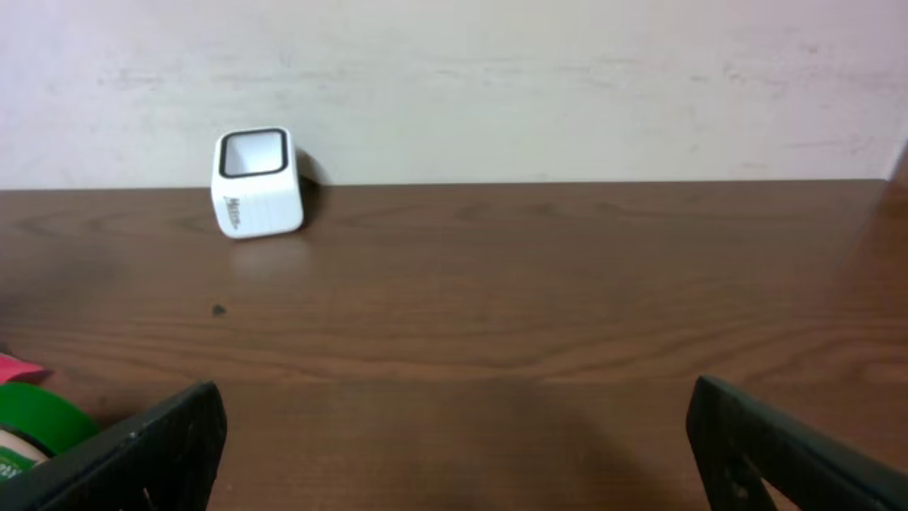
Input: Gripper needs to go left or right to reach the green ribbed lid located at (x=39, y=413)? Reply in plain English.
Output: From the hand's current position, the green ribbed lid located at (x=39, y=413) is to the left.
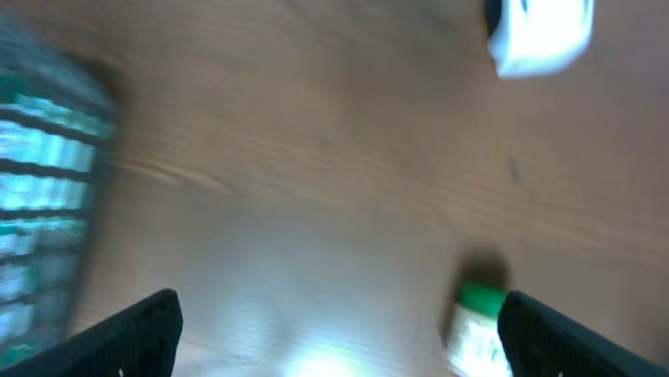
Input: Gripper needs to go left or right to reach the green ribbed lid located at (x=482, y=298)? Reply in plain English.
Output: From the hand's current position, the green ribbed lid located at (x=482, y=298) is to the right.
